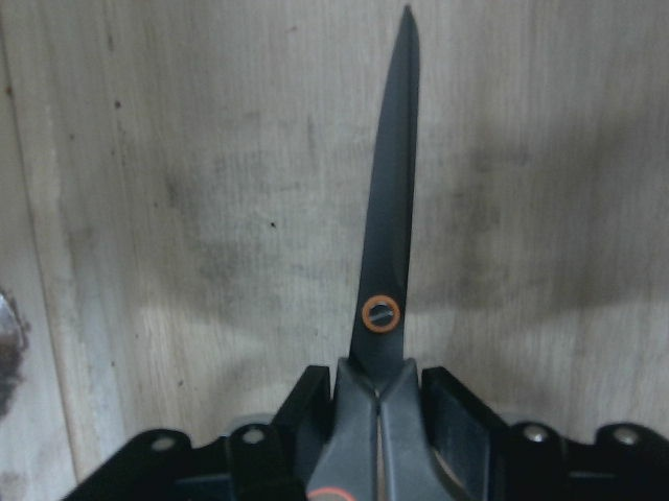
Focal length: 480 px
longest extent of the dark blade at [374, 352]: 10.6 cm
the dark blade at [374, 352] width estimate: 1.2 cm
